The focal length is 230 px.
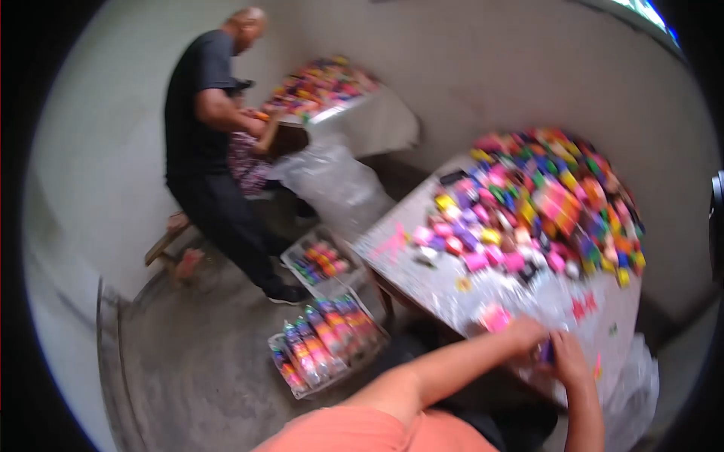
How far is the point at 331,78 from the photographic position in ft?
4.371

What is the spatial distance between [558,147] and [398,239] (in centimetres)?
71.1

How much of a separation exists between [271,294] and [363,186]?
2.596 ft

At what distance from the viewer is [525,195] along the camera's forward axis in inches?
24.93

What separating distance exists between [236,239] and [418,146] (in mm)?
1189

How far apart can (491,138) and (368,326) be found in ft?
3.471

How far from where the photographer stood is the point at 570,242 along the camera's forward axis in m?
0.500

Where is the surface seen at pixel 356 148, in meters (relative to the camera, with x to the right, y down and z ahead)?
(-0.117, -0.500, 1.367)

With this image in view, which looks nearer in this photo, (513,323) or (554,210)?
(513,323)

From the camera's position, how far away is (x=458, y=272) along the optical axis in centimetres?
59.4

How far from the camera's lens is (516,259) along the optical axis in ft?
1.841

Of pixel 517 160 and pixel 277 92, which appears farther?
pixel 277 92

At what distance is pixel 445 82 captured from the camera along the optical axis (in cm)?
113.8

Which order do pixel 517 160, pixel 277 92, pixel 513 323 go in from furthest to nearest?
pixel 277 92
pixel 517 160
pixel 513 323

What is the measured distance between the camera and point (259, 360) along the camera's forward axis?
1.066 m

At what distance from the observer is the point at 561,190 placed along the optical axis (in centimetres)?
54.2

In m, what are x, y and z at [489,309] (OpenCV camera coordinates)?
(0.262, 0.182, 0.466)

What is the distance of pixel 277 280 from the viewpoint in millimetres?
1231

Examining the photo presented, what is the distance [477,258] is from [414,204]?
304 mm

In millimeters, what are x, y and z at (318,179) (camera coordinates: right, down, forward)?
(-293, -259, 1147)

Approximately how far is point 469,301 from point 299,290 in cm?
108.4

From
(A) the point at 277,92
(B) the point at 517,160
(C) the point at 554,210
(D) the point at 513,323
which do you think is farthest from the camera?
(A) the point at 277,92
